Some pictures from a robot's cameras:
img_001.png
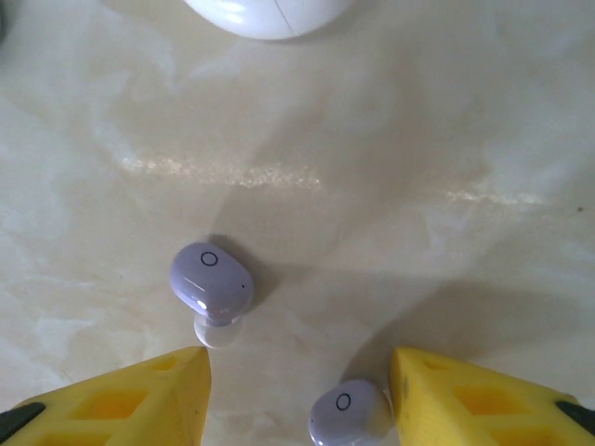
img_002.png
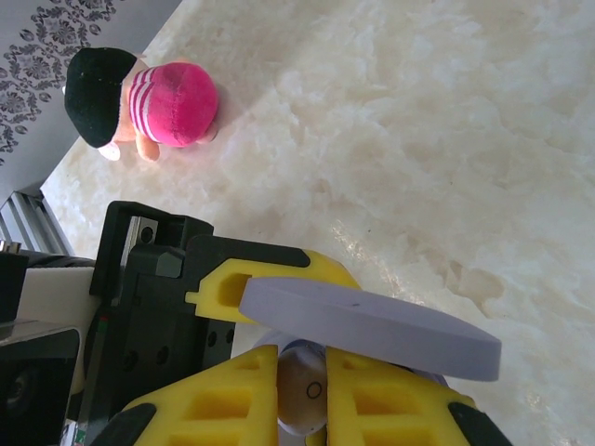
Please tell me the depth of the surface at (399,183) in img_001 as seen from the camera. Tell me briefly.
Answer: Its depth is about 8.5 cm.
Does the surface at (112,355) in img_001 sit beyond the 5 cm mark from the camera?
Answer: yes
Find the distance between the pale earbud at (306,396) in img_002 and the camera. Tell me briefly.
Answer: Depth: 8.7 cm.
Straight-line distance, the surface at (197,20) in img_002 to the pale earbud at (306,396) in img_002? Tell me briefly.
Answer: ~51.9 cm
